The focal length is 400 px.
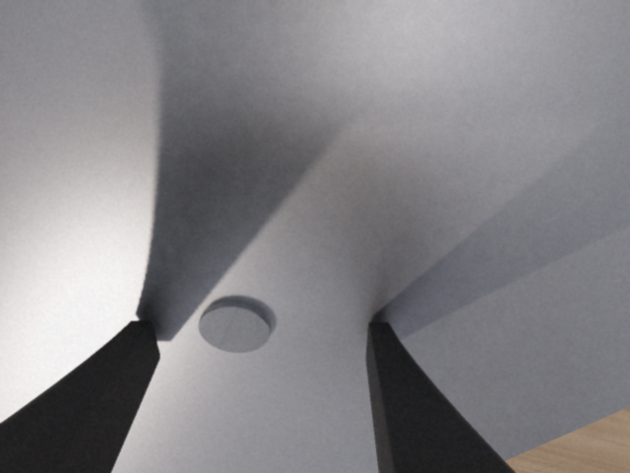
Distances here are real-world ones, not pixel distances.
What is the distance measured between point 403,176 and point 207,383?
89 mm

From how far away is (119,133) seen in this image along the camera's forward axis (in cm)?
7.4

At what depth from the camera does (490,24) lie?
2.45 inches

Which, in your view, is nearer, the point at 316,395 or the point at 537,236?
the point at 537,236

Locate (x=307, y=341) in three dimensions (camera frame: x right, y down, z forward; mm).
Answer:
(-2, 29, 110)

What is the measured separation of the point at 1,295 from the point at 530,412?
15.9 centimetres

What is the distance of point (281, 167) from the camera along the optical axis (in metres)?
0.078

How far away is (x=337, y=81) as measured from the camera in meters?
0.068

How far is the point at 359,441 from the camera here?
0.145m

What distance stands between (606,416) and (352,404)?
85 mm

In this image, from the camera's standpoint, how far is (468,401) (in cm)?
12.8

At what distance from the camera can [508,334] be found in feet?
0.353

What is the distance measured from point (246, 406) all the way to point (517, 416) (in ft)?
0.296

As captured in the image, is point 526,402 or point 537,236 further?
point 526,402

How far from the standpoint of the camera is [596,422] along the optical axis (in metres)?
0.135

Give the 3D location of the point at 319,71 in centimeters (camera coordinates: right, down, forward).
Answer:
(0.1, -2.8, 6.7)
